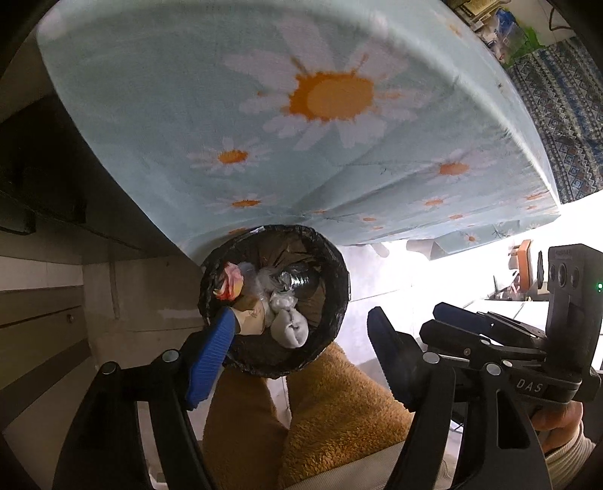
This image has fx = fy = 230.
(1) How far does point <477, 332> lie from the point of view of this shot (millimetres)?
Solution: 157 millimetres
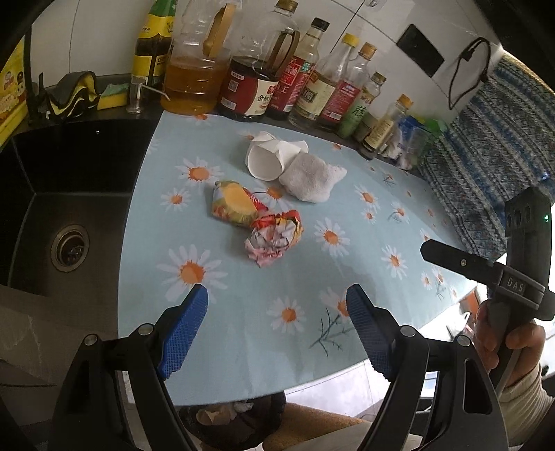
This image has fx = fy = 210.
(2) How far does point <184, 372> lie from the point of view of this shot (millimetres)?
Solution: 139 millimetres
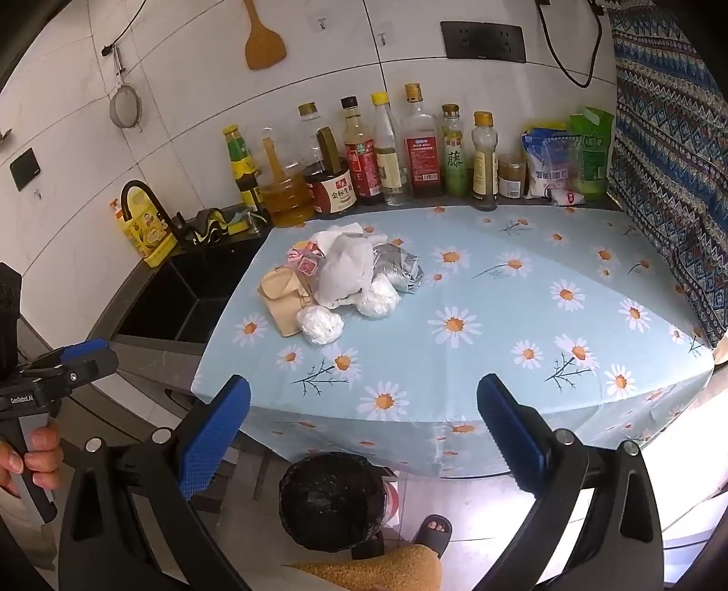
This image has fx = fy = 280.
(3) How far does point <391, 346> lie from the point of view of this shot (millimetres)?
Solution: 346 millimetres
